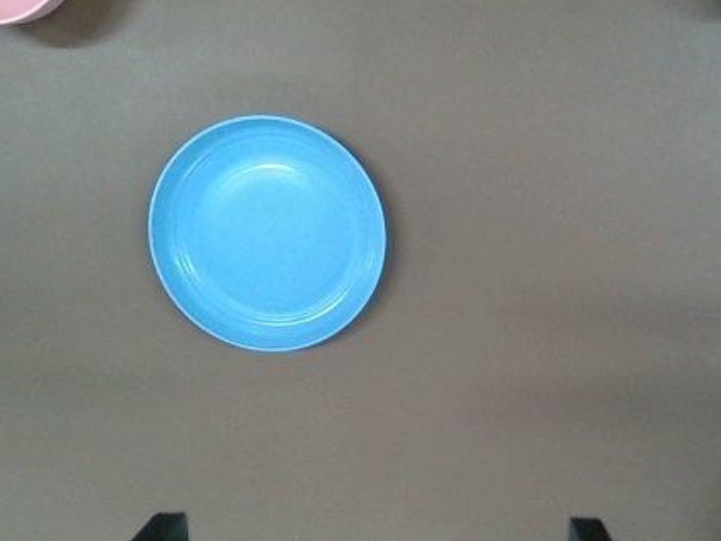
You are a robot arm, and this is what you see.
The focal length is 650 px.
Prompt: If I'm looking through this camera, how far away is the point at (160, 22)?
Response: 55.0 cm

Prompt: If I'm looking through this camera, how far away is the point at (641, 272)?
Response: 54.1 cm

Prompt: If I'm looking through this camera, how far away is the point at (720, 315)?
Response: 54.0 cm

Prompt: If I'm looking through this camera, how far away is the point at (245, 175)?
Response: 55.9 cm

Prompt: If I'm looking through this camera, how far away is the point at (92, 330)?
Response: 60.2 cm

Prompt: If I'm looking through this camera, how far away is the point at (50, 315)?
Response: 60.3 cm

